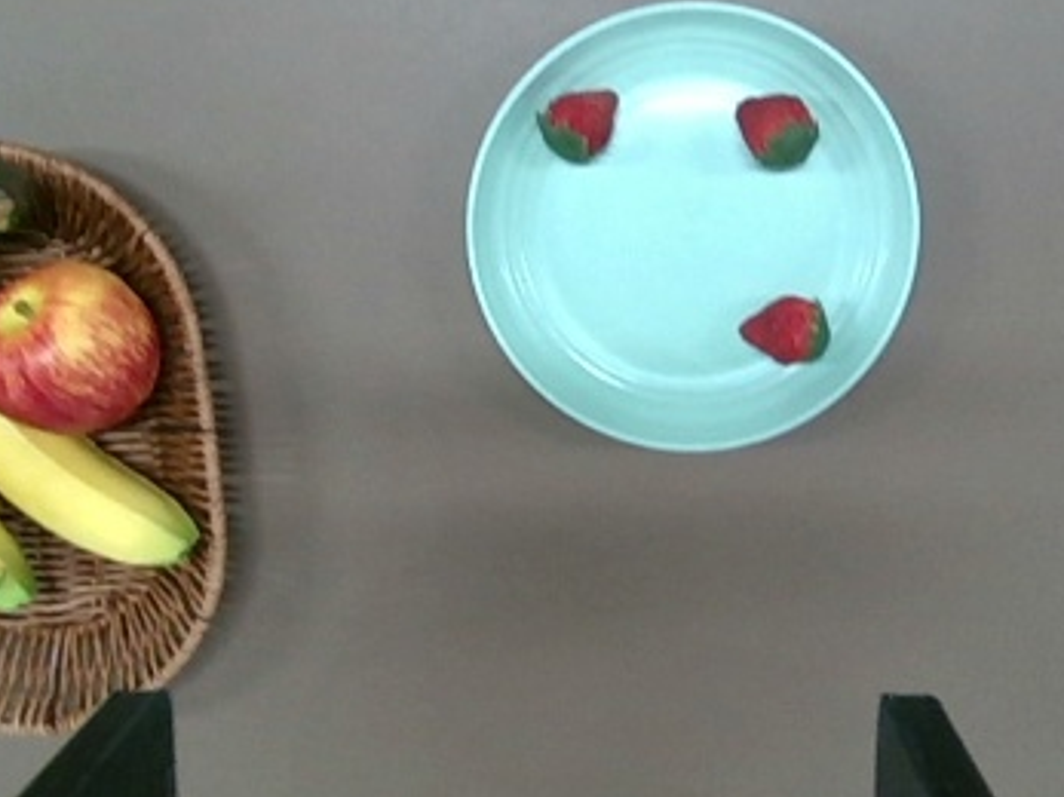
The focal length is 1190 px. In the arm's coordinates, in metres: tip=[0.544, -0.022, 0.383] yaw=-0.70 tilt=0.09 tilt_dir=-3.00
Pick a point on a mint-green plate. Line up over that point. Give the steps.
Mint-green plate: pixel (627, 265)
Where the gripper would land: (631, 278)
Offset right in the image ≈ -0.002 m
Offset up in the image ≈ 0.007 m
Image right, in the arm's axes = (cos(yaw), sin(yaw)) = (cos(-0.70), sin(-0.70)) = (0.765, -0.644)
Image up, in the arm's axes = (-sin(yaw), cos(yaw)) = (0.644, 0.765)
Move = offset right × image right + offset up × image up = -0.002 × (0.765, -0.644) + 0.007 × (0.644, 0.765) = (0.003, 0.007) m
Goal = tip + move = (0.544, -0.022) + (0.003, 0.007) = (0.547, -0.015) m
Length of the move = √(0.003² + 0.007²) = 0.008 m
Lined up before moving (within 0.02 m)? 0.008 < 0.02, so yes
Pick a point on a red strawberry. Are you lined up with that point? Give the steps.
Red strawberry: pixel (789, 326)
Where the gripper would land: (631, 278)
Offset right in the image ≈ 0.070 m
Offset up in the image ≈ -0.018 m
Image right, in the arm's axes = (cos(yaw), sin(yaw)) = (cos(-0.70), sin(-0.70)) = (0.765, -0.644)
Image up, in the arm's axes = (-sin(yaw), cos(yaw)) = (0.644, 0.765)
Move = offset right × image right + offset up × image up = 0.070 × (0.765, -0.644) + (-0.018) × (0.644, 0.765) = (0.042, -0.059) m
Goal = tip + move = (0.544, -0.022) + (0.042, -0.059) = (0.586, -0.081) m
Length of the move = √(0.042² + (-0.059)²) = 0.072 m
Lined up (within 0.02 m)? 0.072 ≥ 0.02, so no
